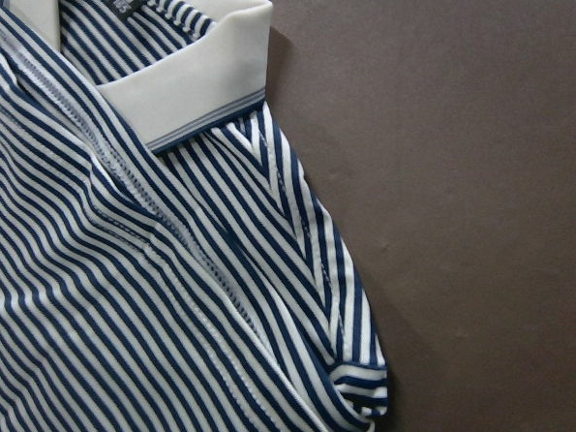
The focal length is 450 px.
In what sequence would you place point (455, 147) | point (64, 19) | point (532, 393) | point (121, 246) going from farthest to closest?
point (64, 19) > point (121, 246) > point (455, 147) > point (532, 393)

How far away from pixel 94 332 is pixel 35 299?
0.123 feet

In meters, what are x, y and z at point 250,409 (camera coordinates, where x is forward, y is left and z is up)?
(0.166, 0.014, -0.072)

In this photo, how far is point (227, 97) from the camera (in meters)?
0.188

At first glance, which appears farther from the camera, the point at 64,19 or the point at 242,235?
the point at 64,19

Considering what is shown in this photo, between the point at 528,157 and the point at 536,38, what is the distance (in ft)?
0.149

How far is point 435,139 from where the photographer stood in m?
0.171

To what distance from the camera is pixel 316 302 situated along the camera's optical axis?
0.173 meters

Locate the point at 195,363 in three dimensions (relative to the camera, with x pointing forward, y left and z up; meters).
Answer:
(0.177, 0.037, -0.058)

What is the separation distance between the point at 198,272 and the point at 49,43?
153 mm

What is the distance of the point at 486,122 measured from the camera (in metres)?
0.166

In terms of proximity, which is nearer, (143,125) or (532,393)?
(532,393)

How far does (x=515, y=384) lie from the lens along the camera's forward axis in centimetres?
14.9

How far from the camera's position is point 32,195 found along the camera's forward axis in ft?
0.719

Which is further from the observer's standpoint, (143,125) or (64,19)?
(64,19)

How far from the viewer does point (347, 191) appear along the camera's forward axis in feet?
0.585

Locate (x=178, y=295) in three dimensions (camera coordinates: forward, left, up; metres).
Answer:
(0.186, 0.045, -0.033)

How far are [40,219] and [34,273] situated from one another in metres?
0.026

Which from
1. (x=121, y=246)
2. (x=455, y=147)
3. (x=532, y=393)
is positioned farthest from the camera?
(x=121, y=246)

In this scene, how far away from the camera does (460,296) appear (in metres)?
0.159

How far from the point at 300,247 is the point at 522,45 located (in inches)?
4.44

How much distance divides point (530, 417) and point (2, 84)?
0.270 m

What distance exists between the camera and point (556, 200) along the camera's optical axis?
6.08 inches
